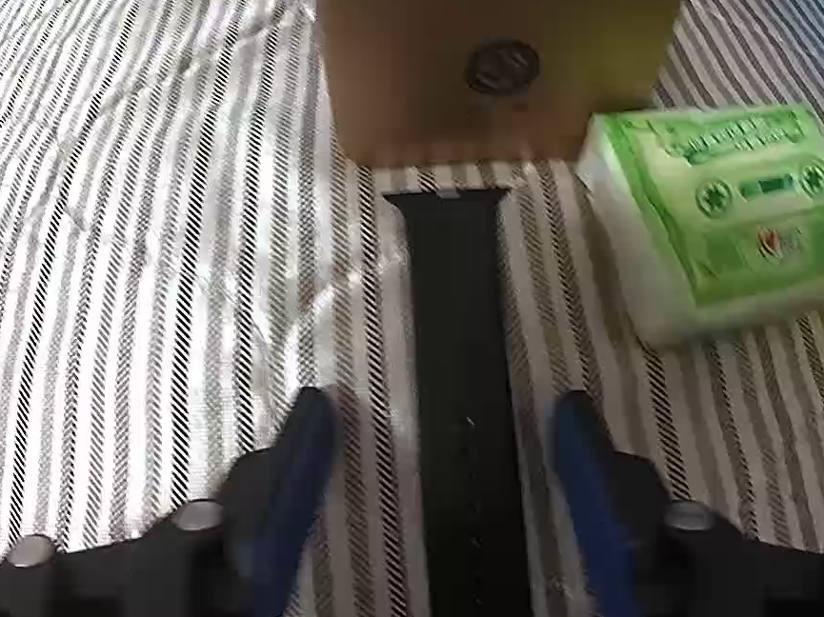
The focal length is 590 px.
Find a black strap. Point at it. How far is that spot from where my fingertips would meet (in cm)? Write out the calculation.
Where the fingertips would meet: pixel (441, 408), depth ≈ 13.1 cm
Black strap: pixel (456, 288), depth ≈ 14.0 cm
Forward = object depth - fingertip depth = 14.0 - 13.1 = 0.9 cm
Right of the fingertips ≈ 0.4 cm
Down from the fingertips ≈ -2.7 cm
Total distance = sqrt(forward^2 + right^2 + down^2) = sqrt(0.9^2 + 0.4^2 + (-2.7)^2) = 2.9 cm
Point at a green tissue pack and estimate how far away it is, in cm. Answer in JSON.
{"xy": [736, 215], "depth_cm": 12.3}
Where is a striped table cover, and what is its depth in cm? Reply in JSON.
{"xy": [69, 167], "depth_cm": 16.0}
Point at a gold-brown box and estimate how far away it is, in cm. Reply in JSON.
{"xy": [490, 50], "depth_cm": 12.5}
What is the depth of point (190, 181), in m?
0.156
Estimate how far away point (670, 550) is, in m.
0.070
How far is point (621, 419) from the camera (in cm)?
12.4
